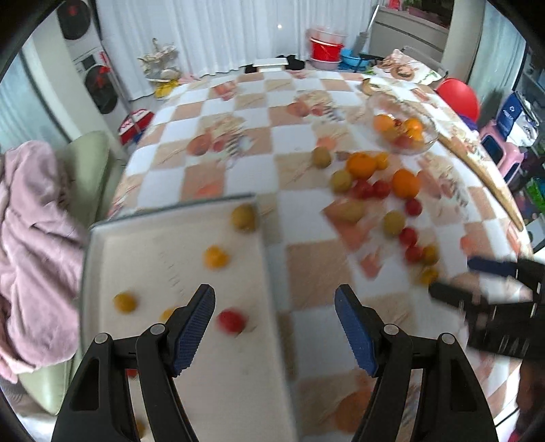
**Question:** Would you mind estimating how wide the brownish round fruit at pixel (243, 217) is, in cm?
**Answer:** about 2.5cm

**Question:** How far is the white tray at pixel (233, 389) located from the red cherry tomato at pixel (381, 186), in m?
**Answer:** about 0.261m

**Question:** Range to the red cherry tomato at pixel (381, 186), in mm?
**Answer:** about 219mm

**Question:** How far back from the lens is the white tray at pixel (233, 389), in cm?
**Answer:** about 14.6cm

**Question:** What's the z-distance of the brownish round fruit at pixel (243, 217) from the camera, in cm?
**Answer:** about 19.9cm

